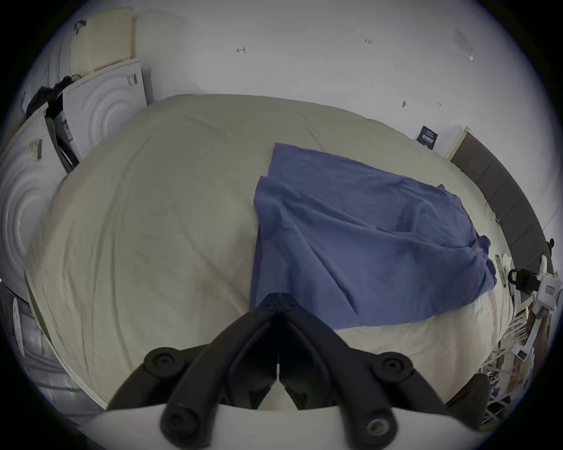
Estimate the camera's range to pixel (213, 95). Roughly 65.1 centimetres from the viewpoint.
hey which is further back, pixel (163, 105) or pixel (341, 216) pixel (163, 105)
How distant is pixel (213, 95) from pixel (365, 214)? Around 92.6 centimetres, point to point.
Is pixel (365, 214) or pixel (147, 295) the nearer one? Pixel (147, 295), I think.
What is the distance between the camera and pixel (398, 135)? Its depth is about 66.4 centimetres.
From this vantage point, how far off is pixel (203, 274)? Maybe 15.6 centimetres.
